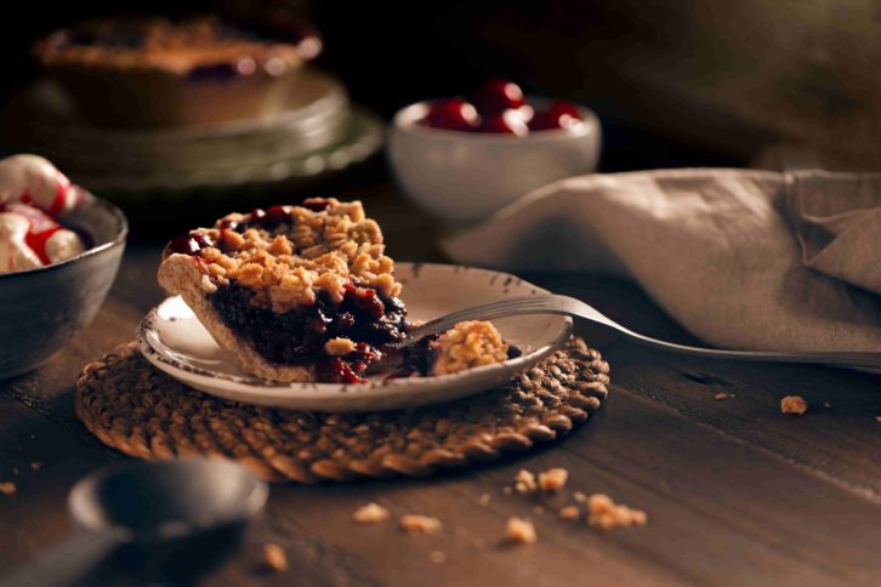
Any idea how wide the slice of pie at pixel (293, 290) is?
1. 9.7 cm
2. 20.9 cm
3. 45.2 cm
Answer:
1.
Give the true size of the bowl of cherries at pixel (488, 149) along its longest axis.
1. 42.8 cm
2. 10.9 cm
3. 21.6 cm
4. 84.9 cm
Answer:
2.
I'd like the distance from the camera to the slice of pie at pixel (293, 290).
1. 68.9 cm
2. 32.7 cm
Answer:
1.
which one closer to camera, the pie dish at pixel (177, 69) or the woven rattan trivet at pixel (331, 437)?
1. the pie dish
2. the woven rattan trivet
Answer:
2.
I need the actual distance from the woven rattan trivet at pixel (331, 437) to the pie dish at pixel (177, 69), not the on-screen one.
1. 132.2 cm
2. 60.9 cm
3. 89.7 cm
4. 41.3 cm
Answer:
4.
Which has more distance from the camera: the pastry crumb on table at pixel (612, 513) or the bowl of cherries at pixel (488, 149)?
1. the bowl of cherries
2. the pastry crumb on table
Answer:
1.
